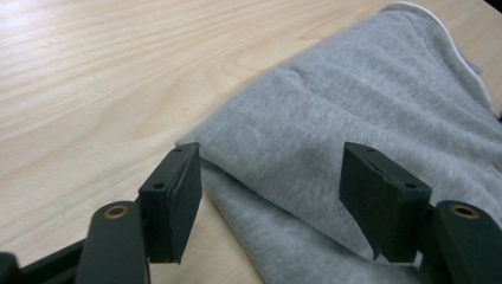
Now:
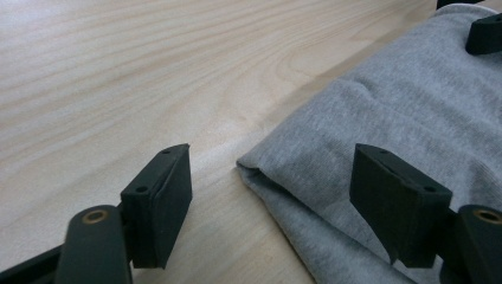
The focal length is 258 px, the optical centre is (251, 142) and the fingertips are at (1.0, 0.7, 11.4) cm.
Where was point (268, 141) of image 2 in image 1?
[198, 124]
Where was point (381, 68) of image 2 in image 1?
[316, 57]
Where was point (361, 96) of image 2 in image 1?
[290, 82]
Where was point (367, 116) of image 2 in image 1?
[292, 98]
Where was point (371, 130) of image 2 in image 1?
[293, 110]
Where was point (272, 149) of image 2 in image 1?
[201, 130]
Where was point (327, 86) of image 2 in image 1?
[261, 75]
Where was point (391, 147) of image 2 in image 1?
[309, 122]
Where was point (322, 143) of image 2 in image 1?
[247, 122]
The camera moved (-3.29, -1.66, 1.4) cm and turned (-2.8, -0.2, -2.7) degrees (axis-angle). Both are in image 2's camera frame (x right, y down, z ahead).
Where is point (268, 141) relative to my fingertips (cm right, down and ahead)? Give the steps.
Same point in image 1: (198, 124)
Lens distortion: small
Without the rotation = (198, 124) rotated by (2.8, 0.2, 2.7) degrees = (200, 109)
Shift in x = 200 − 268 = -68 px
Pixels from centre = 200 − 251 = -51 px
Depth = (focal length × move right − pixels from centre × move ahead) / shift = (258 × (-3.29) − (-51) × 1.4) / (-68) = (-848.82 − (-71.4)) / (-68) = -777.42 / (-68) = 11.4 cm
Right of the camera = (x − centre x) × depth / focal length = (268 − 251) × 11.4 / 258 = 0.8 cm
Down from the camera = (y − centre y) × depth / focal length = (141 − 142) × 11.4 / 258 = 0.0 cm
From the fingertips = (right, down, depth) − fingertips = (0.8, 0.0, 11.4) − (1.0, 0.7, 11.4) = (-0.2, -0.7, 0.0) cm
Would closing now pinch that exact spot? yes
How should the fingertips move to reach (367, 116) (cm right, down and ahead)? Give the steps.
Same point in image 1: (292, 98)
Lens distortion: small
Without the rotation = (292, 98) rotated by (2.8, 0.2, 2.7) degrees = (296, 87)
Shift in x = 296 − 367 = -71 px
Pixels from centre = 296 − 251 = 45 px
Depth = (focal length × move right − pixels from centre × move ahead) / shift = (258 × (-3.29) − 45 × 1.4) / (-71) = (-848.82 − 63) / (-71) = -911.82 / (-71) = 12.8 cm
Right of the camera = (x − centre x) × depth / focal length = (367 − 251) × 12.8 / 258 = 5.8 cm
Down from the camera = (y − centre y) × depth / focal length = (116 − 142) × 12.8 / 258 = -1.3 cm
From the fingertips = (right, down, depth) − fingertips = (5.8, -1.3, 12.8) − (1.0, 0.7, 11.4) = (4.8, -2.0, 1.4) cm
Would closing now pinch that exact spot? no
